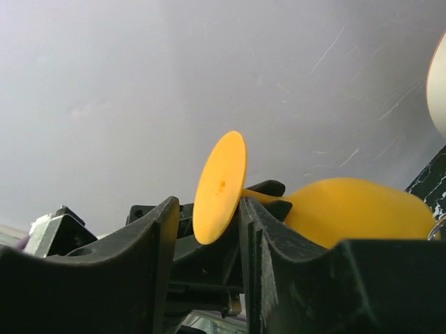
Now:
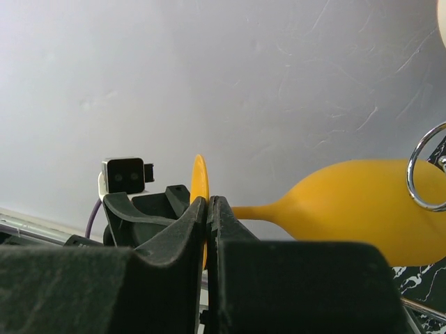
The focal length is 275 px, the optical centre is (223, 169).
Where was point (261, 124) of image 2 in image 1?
[252, 152]
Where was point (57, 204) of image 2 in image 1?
[24, 211]
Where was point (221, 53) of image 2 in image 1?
[223, 81]
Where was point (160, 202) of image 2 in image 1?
moved
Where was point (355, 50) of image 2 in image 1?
[346, 96]
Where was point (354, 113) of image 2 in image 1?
[338, 151]
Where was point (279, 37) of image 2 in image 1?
[280, 74]
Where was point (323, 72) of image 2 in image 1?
[315, 111]
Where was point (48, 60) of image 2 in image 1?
[39, 62]
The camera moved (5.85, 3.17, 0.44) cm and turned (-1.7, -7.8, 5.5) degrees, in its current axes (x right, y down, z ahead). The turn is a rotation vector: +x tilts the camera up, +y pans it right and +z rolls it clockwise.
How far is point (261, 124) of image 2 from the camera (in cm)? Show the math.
Match in image 1: (252, 152)
Lens distortion: small
Without the rotation = (252, 152) rotated by (1.7, 7.8, -5.5) degrees = (288, 139)
Disparity in x = 288 - 261 = 27 px
Pixels from centre = 288 - 223 = 65 px
Depth = (focal length * move right - pixels from centre * move ahead) / disparity = (275 * 5.85 - 65 * 0.44) / 27 = (1608.75 - 28.6) / 27 = 1580.15 / 27 = 58.5 cm
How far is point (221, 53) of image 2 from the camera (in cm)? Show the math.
Match in image 1: (223, 81)
Lens distortion: small
Without the rotation = (223, 81) rotated by (1.7, 7.8, -5.5) degrees = (252, 70)
Disparity in x = 252 - 221 = 31 px
Pixels from centre = 252 - 223 = 29 px
Depth = (focal length * move right - pixels from centre * move ahead) / disparity = (275 * 5.85 - 29 * 0.44) / 31 = (1608.75 - 12.76) / 31 = 1595.99 / 31 = 51.5 cm
